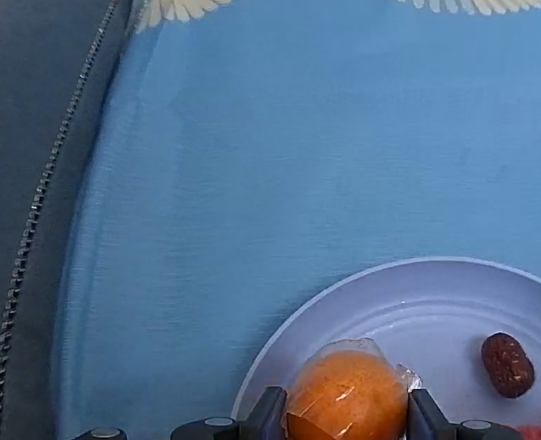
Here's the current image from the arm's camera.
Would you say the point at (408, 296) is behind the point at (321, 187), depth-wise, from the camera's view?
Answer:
no
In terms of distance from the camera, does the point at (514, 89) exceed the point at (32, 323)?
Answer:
yes
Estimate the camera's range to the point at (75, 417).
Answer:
~225 millimeters
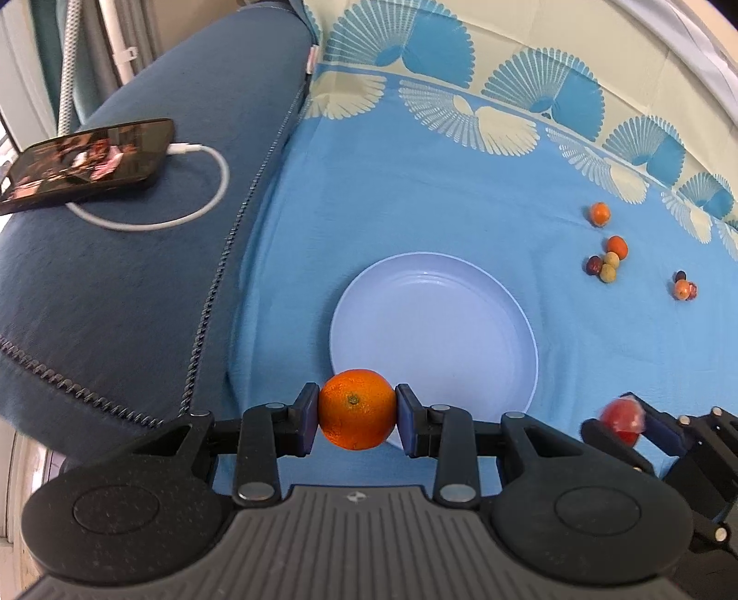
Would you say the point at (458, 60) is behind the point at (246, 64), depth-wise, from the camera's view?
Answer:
yes
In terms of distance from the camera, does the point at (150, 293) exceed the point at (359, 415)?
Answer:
yes
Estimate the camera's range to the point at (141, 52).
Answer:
~535 millimeters
